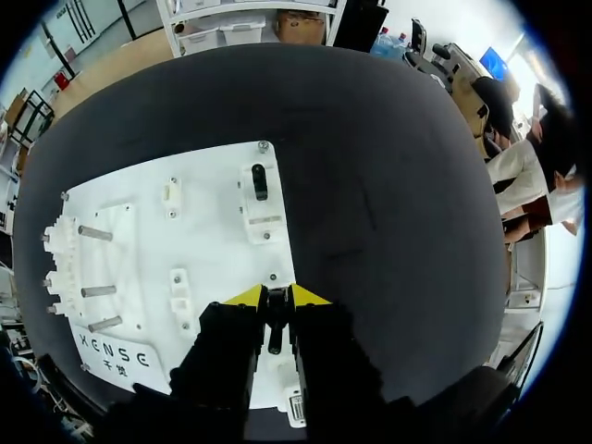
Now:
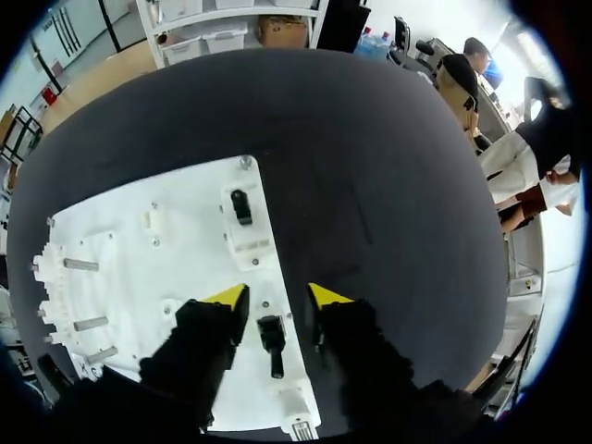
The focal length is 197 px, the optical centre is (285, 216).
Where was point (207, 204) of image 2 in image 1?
[225, 182]
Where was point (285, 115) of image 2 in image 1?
[301, 106]
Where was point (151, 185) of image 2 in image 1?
[171, 162]
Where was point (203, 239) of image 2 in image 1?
[218, 213]
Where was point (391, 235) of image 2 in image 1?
[394, 224]
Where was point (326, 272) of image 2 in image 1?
[331, 252]
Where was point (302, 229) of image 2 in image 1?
[311, 211]
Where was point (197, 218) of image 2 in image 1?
[214, 194]
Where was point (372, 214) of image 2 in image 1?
[377, 203]
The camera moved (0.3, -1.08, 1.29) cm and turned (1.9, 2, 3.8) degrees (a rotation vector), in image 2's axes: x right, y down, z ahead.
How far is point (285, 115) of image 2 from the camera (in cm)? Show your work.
In image 1: (301, 106)
Lens distortion: too large to triangulate
Estimated depth ≈ 19.0 cm
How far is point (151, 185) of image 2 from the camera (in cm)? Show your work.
In image 1: (171, 162)
Lens distortion: too large to triangulate
Estimated depth ≈ 14.5 cm
